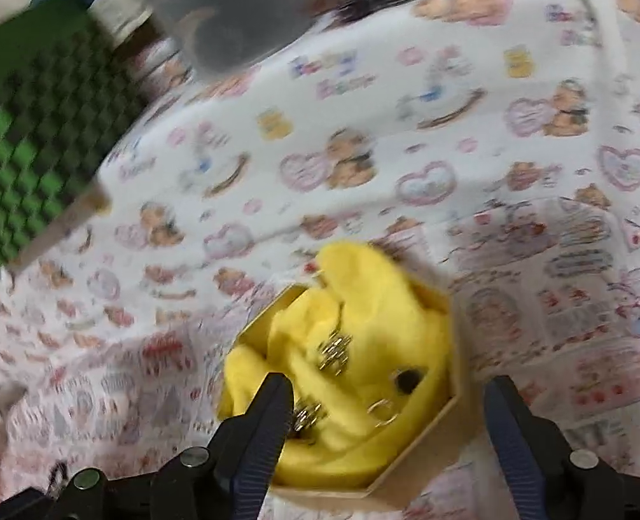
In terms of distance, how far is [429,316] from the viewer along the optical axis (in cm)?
17.1

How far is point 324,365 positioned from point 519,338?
102 mm

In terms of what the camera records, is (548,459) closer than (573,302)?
Yes

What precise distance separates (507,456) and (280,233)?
20.0 centimetres

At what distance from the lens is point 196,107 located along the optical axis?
196 millimetres

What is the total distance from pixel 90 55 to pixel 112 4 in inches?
1.67

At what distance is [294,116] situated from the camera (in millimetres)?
196

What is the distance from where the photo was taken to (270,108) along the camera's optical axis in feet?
0.632

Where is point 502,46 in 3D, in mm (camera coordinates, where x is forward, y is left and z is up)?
(159, -86, 109)

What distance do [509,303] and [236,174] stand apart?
17.0 centimetres

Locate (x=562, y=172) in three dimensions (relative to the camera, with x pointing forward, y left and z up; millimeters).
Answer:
(206, -148, 58)

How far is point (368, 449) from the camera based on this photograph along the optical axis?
0.143 metres

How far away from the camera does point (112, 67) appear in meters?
0.254

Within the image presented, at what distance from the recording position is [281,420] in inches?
4.01

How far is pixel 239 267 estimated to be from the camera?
0.277 metres

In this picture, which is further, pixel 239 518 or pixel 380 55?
pixel 380 55

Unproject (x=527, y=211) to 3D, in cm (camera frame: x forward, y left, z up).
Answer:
(21.6, -12.7, 3.2)

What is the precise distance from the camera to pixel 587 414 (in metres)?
0.130

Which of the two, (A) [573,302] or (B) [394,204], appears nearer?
(A) [573,302]

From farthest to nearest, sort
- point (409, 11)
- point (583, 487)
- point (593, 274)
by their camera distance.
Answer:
point (593, 274), point (409, 11), point (583, 487)

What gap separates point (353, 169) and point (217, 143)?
7.9 centimetres

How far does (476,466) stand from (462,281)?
0.352 feet

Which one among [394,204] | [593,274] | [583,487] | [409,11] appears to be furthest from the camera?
[394,204]
